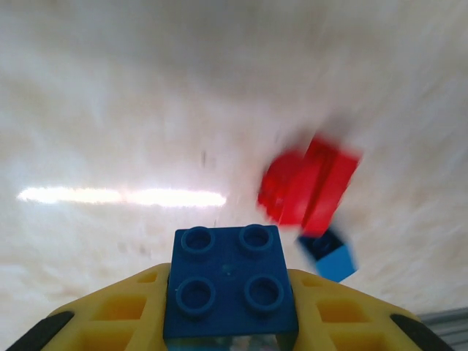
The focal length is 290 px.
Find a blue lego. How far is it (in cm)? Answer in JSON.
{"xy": [330, 255], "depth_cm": 22.3}
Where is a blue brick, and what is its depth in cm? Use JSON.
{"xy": [229, 287], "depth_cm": 7.6}
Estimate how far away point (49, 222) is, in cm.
17.7
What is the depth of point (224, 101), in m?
0.178
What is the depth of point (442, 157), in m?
0.260
